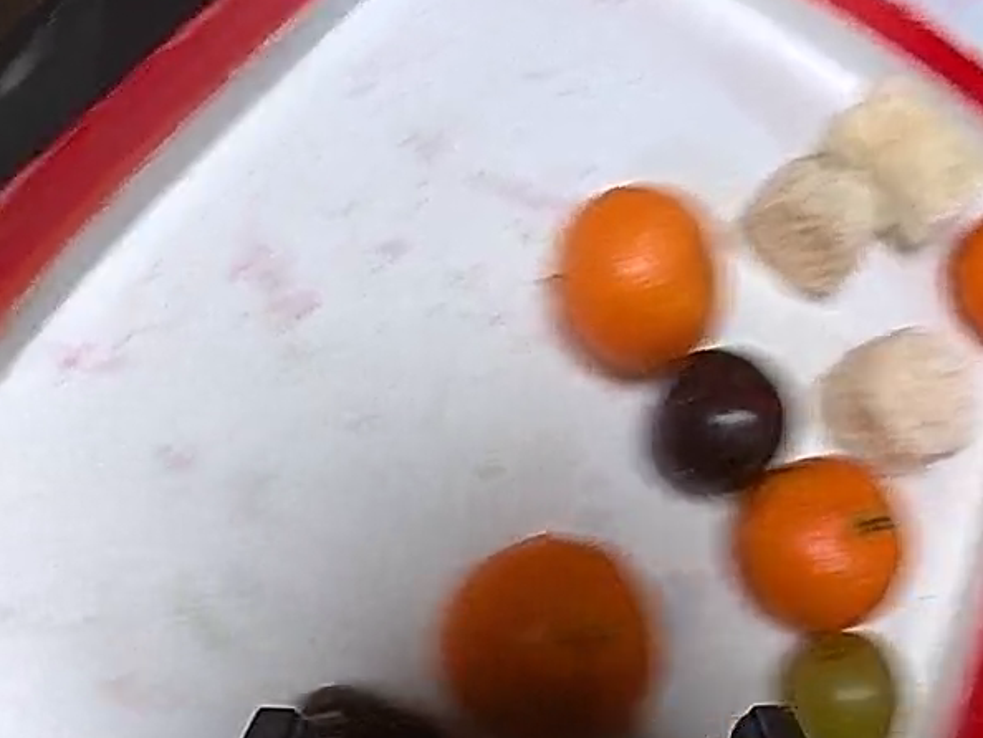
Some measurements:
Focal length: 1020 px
Q1. Which is horizontally closer to the right edge of the image, the big orange seen at 550,646 or the dark plum?
A1. the dark plum

Q2. A box must be placed so both the dark plum and the big orange seen at 550,646 are to its left in the image. Which one should it sit just beside, the big orange seen at 550,646 or the dark plum?
A2. the dark plum

Q3. Which of the big orange seen at 550,646 or the dark plum has the larger y coordinate if y increases upward in the image?
A3. the dark plum

